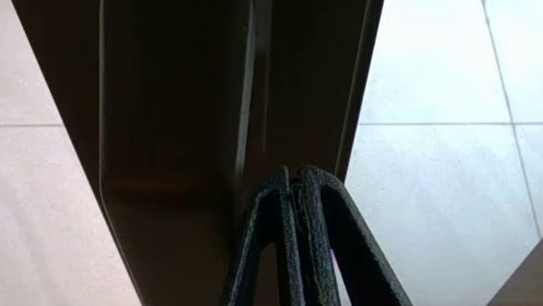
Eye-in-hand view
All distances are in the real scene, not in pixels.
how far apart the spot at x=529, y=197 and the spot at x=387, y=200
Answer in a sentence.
In the real scene, the spot at x=529, y=197 and the spot at x=387, y=200 are separated by 0.28 m, point to point.
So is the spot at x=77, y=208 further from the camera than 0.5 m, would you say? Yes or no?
Yes
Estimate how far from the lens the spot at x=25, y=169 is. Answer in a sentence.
The image puts the spot at x=25, y=169 at a depth of 1.35 m.
